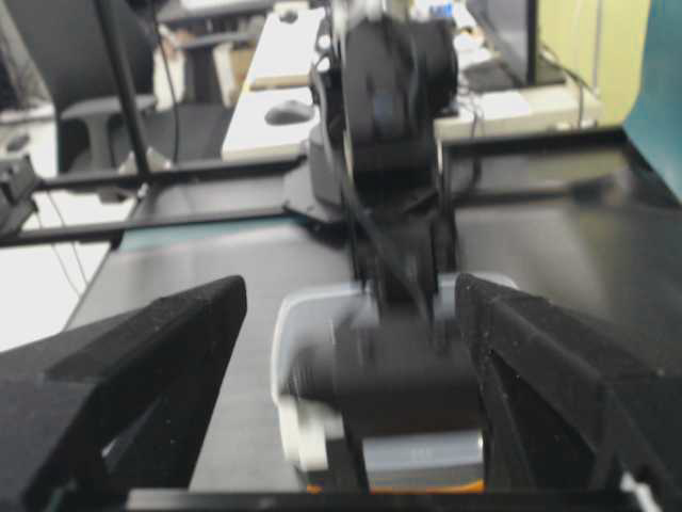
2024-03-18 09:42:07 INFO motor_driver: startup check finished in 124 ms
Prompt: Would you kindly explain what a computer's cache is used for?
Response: A cache keeps recently or frequently used data close at hand so that it can be accessed more quickly.

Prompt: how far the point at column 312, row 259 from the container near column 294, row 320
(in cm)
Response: 18.4

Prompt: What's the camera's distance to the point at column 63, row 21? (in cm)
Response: 165.4

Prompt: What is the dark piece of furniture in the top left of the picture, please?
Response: An office chair.

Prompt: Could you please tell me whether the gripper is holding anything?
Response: The gripper doesn't appear to be holding anything, as its two jaws are apart.

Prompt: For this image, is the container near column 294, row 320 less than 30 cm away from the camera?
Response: Nope.

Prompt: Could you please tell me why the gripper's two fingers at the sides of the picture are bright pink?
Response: The gripper's fingers aren't pink; they are black.

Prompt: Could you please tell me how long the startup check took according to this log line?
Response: 124 ms

